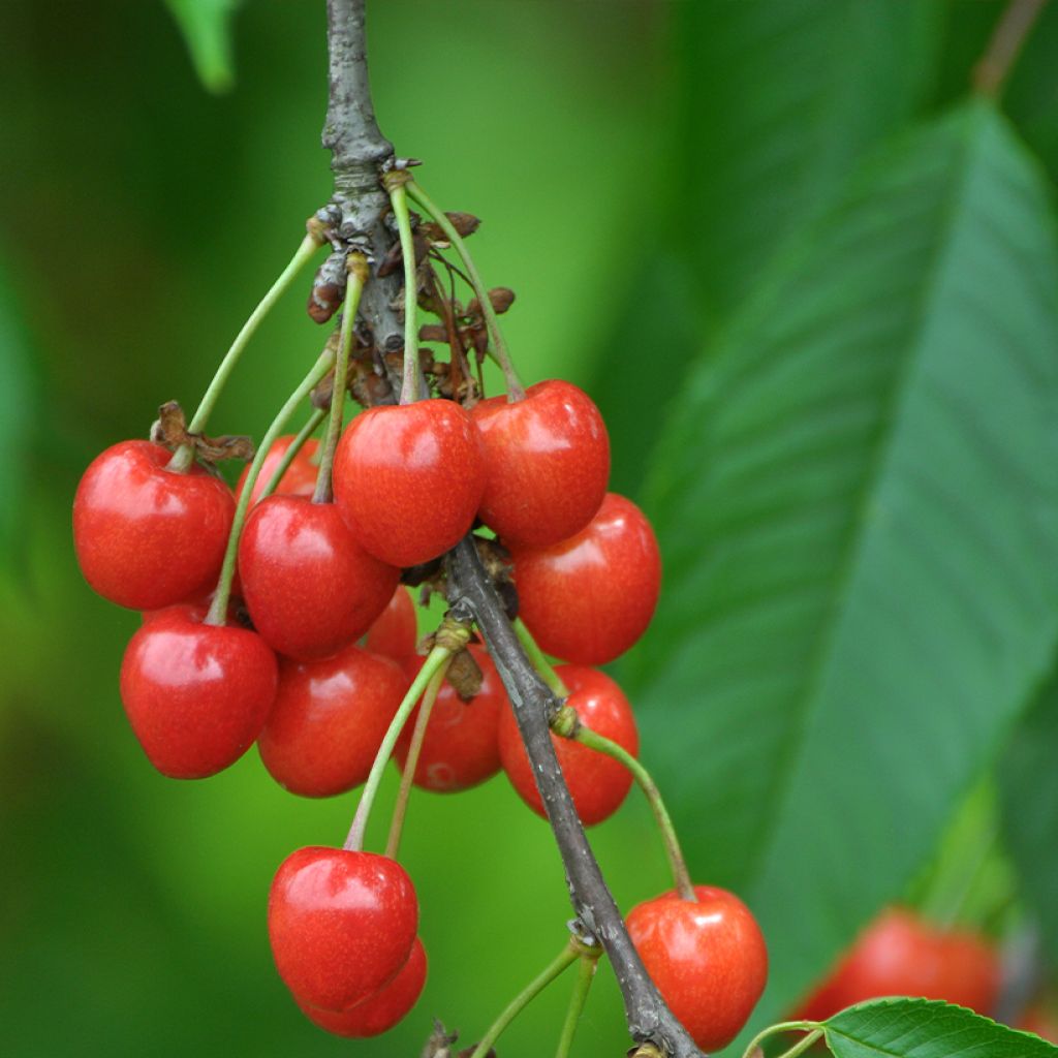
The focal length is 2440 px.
the cherry stem at (252, 478) / the cluster of cherries at (359, 661) larger	The cluster of cherries
width (the cluster of cherries at (359, 661))	7.3 cm
sensor-to-cluster of cherries at (359, 661) distance	34.5 cm
